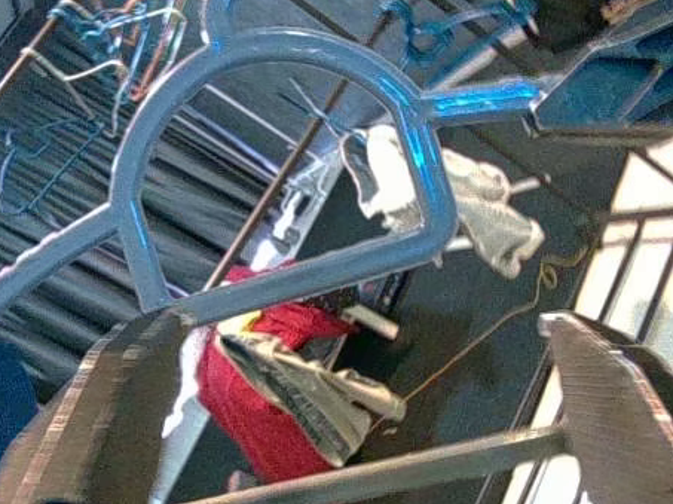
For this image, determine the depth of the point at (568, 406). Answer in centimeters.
~10.4 centimeters
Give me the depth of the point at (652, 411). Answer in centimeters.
~7.7 centimeters
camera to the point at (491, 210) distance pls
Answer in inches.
~34.4 inches
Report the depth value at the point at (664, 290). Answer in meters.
~1.052 meters
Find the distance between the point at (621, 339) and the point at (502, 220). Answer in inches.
~32.0 inches
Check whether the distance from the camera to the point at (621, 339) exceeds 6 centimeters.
yes
